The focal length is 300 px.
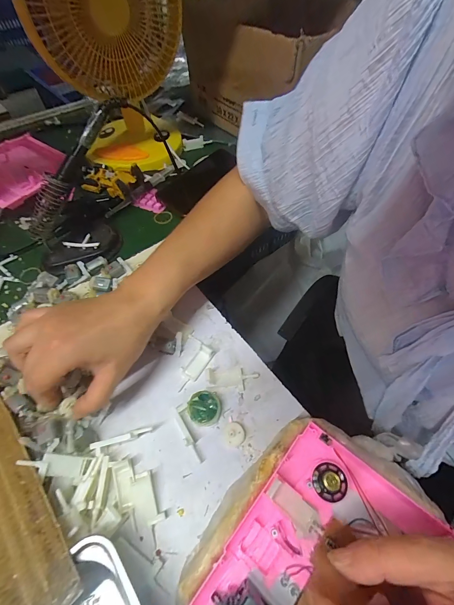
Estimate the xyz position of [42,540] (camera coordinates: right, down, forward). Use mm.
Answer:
(-139, 180, 224)

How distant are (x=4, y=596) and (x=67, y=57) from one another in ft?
1.891

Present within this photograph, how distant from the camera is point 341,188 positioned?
0.242 m

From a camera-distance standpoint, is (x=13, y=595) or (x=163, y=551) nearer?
(x=13, y=595)

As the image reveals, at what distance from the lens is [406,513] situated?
0.763 feet

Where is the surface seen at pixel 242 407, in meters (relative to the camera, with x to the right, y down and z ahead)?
(0.017, 0.113, 0.319)

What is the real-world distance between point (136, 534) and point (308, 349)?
284 millimetres

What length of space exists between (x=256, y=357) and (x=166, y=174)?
0.372 meters

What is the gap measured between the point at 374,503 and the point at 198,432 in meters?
0.165

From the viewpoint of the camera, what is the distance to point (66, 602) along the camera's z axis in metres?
0.201

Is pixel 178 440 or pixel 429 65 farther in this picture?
pixel 178 440

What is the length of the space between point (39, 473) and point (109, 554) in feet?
0.299

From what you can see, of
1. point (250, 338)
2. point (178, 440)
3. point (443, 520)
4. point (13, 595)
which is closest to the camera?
point (13, 595)

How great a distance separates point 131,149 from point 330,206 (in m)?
0.453

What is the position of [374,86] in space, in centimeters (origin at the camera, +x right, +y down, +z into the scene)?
(9.8, -14.4, 19.7)

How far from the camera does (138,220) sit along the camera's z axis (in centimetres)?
48.9

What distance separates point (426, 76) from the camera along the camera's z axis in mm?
173

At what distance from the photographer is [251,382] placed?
1.092 feet

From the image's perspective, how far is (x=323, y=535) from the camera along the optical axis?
225 mm

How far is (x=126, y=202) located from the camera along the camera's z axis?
49.6 centimetres

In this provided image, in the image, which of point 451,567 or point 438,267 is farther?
point 438,267

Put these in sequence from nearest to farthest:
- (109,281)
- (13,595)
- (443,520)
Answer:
(13,595), (443,520), (109,281)

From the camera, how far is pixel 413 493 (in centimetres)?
24.2
